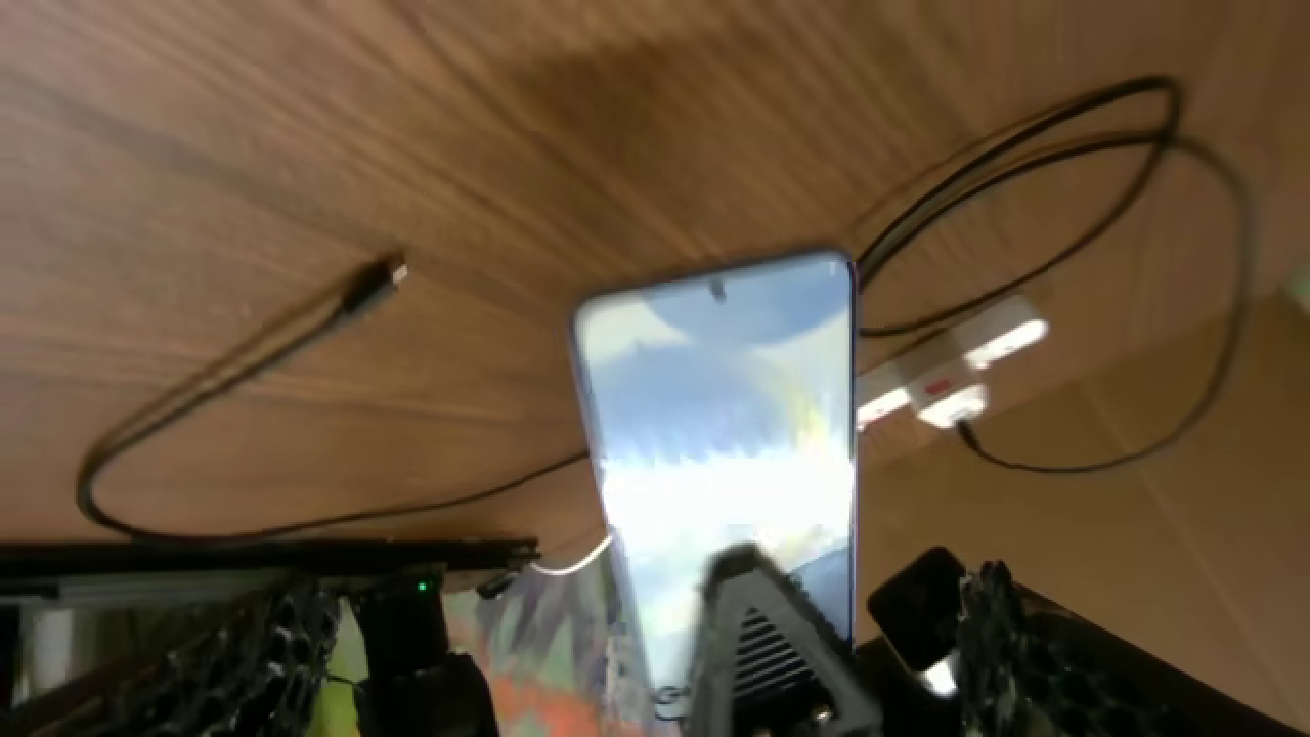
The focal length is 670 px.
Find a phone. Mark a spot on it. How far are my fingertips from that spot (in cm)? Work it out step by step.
Where the fingertips would meet: at (650, 605), depth ≈ 9.5 cm
Phone: at (711, 351), depth ≈ 17.0 cm
Ahead = object depth - fingertip depth = 17.0 - 9.5 = 7.5 cm
Right of the fingertips ≈ 1.5 cm
Down from the fingertips ≈ -3.8 cm
Total distance = √(ahead² + right² + down²) = √(7.5² + 1.5² + (-3.8)²) = 8.5 cm
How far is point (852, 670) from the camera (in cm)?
21.6
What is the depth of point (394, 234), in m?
0.228
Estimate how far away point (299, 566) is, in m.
0.472
